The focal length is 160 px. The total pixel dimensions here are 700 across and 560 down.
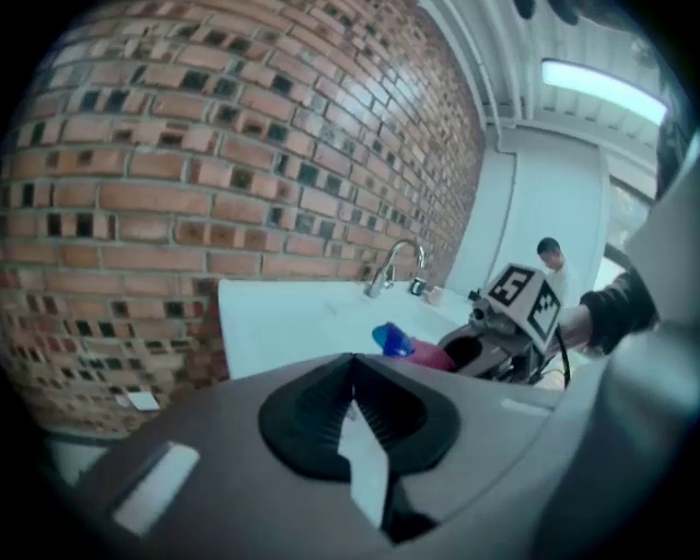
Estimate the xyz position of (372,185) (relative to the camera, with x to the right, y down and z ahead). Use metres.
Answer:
(0.069, -0.298, 0.502)

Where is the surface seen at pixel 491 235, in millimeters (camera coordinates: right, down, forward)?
(1415, -405, 1349)

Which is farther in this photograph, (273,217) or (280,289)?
(280,289)

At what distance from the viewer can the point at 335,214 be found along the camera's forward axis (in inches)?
18.06

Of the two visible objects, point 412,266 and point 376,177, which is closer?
point 376,177

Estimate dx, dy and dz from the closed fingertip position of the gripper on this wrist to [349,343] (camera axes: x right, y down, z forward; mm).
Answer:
(-13, 110, 267)

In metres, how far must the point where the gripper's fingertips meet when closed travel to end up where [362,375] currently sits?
0.018

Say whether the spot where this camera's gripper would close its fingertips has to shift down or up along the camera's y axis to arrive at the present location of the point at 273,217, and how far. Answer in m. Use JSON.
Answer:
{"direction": "up", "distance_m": 0.189}

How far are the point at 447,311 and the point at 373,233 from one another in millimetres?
599

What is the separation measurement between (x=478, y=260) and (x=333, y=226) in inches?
65.36

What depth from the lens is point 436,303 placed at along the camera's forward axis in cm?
80.3

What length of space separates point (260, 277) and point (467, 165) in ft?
5.255

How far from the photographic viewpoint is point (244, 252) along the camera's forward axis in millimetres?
336

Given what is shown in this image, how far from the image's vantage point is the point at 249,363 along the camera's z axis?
0.714 ft

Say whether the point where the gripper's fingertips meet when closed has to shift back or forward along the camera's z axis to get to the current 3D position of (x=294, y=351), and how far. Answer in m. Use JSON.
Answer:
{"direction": "forward", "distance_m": 0.185}

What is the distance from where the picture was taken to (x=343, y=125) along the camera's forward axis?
352 mm

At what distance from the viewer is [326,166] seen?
0.380 metres

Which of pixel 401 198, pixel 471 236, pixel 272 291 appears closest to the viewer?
pixel 272 291

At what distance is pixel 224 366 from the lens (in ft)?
1.305

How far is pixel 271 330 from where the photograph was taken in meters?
0.313

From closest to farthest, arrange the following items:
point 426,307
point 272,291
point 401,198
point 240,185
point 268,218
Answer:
point 240,185 → point 268,218 → point 272,291 → point 401,198 → point 426,307

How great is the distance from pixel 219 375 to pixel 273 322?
33.5 centimetres

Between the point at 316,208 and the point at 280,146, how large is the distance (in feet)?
0.571

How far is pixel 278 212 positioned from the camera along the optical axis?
1.159 ft

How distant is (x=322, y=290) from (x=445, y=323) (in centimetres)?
57.2

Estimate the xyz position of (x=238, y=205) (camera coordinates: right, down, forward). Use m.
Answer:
(-0.234, -0.148, 0.290)
